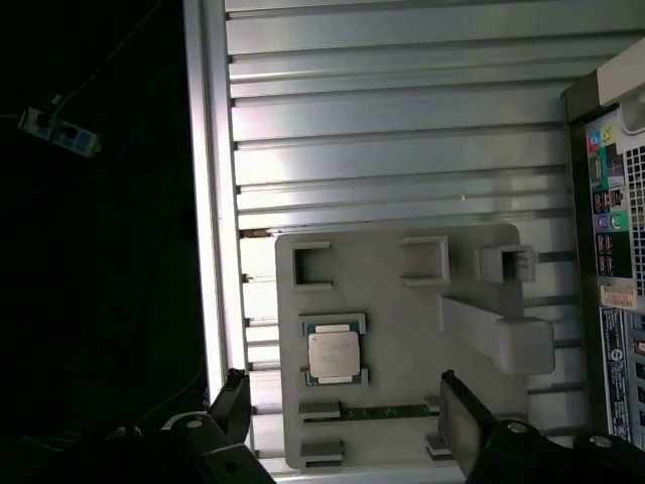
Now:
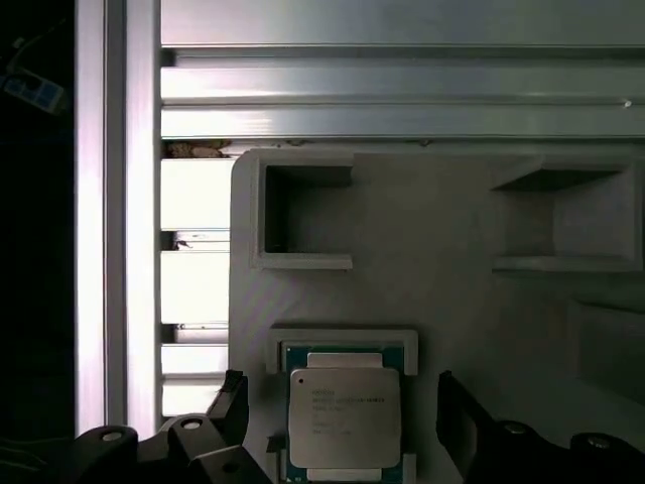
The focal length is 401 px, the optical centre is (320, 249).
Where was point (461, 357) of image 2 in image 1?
[387, 325]
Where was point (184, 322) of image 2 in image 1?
[255, 317]
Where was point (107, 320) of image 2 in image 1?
[219, 318]
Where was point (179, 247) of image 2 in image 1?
[249, 280]
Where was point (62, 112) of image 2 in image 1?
[96, 154]
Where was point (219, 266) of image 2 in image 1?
[270, 288]
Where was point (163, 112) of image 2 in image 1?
[239, 216]
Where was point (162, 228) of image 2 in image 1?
[242, 273]
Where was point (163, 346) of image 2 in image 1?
[247, 328]
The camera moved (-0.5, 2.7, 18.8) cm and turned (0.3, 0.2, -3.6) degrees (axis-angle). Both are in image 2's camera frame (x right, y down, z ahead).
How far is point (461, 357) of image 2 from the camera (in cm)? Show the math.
Same point in image 1: (387, 325)
Lens distortion: small
Corrected for the turn = (387, 325) rotated by (-0.3, -0.2, 3.6) degrees = (381, 331)
Disparity in x = 381 - 461 = -80 px
Pixels from centre = 381 - 320 = 61 px
Depth = (focal length × move right - pixels from centre × move ahead) / disparity = (401 × (-0.5) - 61 × 18.8) / (-80) = (-200.5 - 1146.8) / (-80) = -1347.3 / (-80) = 16.8 cm
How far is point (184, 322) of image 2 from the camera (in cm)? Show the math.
Same point in image 1: (255, 317)
Lens distortion: small
Corrected for the turn = (255, 317) rotated by (-0.3, -0.2, 3.6) degrees = (249, 315)
Disparity in x = 249 - 184 = 65 px
Pixels from centre = 249 - 320 = -71 px
Depth = (focal length × move right - pixels from centre × move ahead) / disparity = (401 × (-0.5) - (-71) × 18.8) / 65 = (-200.5 - (-1334.8)) / 65 = 1134.3 / 65 = 17.5 cm
